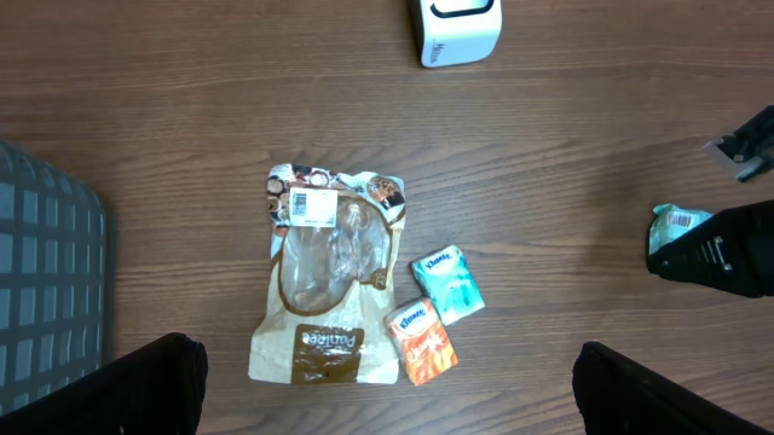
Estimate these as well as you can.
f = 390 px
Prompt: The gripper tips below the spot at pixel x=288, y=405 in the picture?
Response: No.

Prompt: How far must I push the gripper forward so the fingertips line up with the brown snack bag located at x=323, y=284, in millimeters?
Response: 267

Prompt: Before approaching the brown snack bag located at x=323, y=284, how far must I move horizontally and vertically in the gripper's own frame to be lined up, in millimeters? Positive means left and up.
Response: +68, -170

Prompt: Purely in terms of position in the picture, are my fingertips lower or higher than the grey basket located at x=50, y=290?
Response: Lower.

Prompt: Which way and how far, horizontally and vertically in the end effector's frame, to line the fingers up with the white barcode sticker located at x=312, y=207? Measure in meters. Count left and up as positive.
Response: +0.080, -0.097

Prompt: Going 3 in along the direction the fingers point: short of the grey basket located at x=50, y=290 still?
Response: Yes.

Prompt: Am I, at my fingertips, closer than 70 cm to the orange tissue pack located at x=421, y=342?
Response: Yes.

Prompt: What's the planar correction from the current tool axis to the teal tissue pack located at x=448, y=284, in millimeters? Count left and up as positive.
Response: -62, -172

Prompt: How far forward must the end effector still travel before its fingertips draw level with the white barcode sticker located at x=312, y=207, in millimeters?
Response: 302

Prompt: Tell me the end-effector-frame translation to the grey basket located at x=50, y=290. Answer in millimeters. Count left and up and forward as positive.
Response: +261, -109, +173

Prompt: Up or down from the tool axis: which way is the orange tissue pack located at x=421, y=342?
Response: down

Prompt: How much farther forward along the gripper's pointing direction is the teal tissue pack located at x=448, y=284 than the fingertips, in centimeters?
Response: 27.0

